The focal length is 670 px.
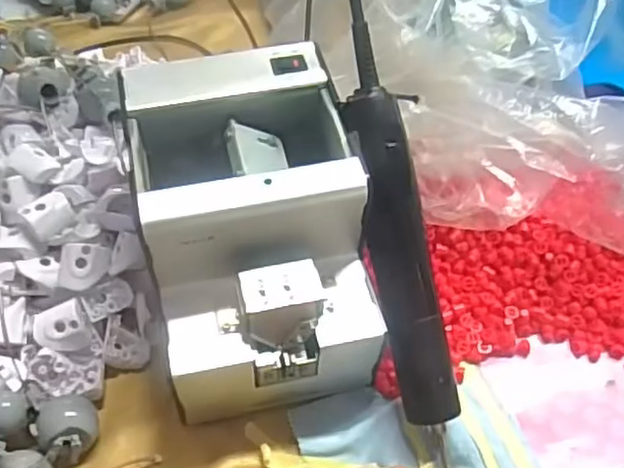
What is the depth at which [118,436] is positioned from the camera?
42.4 cm

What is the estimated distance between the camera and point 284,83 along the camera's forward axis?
40.9 cm

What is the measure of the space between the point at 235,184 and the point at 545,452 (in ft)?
0.847

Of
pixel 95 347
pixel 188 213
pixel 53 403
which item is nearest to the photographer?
pixel 188 213

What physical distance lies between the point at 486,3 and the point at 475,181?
124 millimetres

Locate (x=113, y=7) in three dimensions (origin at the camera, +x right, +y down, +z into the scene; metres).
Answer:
(-0.206, -0.236, 0.686)

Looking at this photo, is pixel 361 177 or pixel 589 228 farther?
pixel 589 228

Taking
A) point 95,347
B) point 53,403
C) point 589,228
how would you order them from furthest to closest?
point 589,228
point 95,347
point 53,403

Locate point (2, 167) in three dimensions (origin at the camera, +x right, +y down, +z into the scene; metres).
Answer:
(-0.208, -0.045, 0.441)

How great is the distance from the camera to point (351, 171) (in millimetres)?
367

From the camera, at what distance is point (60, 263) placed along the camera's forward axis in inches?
17.49

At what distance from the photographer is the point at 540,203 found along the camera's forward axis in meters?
0.504

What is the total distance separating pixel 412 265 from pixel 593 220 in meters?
0.199

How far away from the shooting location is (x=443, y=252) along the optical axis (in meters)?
0.484

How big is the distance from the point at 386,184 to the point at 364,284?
61 mm

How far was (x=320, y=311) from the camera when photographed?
0.379 m

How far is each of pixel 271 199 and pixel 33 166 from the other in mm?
202

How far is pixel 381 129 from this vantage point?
0.400 metres

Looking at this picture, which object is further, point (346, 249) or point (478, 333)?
point (478, 333)

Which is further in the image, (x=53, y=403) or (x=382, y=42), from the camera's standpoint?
(x=382, y=42)

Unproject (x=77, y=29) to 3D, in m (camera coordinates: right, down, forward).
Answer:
(-0.237, -0.206, 0.664)

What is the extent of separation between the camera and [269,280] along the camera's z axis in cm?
37.4

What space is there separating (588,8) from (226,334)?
355 millimetres
